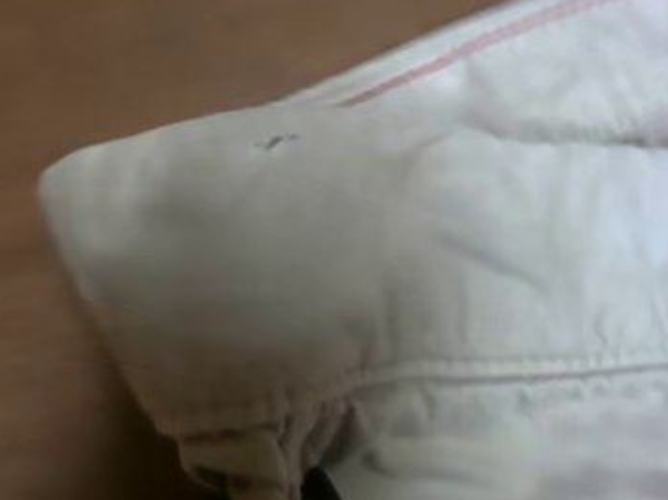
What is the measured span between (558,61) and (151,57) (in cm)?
9.0

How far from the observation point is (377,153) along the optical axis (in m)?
0.132

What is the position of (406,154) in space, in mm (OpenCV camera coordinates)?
(15, -20, 132)

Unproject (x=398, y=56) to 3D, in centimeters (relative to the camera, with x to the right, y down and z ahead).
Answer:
(1.4, -4.3, 14.1)

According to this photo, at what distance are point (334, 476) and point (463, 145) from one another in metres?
0.072

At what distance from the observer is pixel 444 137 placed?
13.3cm

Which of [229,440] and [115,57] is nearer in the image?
[229,440]

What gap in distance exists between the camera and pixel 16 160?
0.132 meters

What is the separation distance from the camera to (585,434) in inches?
4.79

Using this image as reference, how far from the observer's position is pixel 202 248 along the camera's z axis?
127 millimetres

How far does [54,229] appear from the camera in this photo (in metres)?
0.128

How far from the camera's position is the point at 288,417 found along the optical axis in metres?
0.118

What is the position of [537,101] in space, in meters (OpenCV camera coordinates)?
(0.043, -0.032, 0.137)

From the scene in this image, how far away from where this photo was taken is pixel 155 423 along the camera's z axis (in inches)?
4.63

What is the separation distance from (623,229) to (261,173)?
2.93 inches

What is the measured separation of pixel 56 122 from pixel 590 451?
0.131 meters

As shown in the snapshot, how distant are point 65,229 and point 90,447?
1.81 inches

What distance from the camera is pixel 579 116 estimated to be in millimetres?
137

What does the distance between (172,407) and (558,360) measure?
7.6 cm
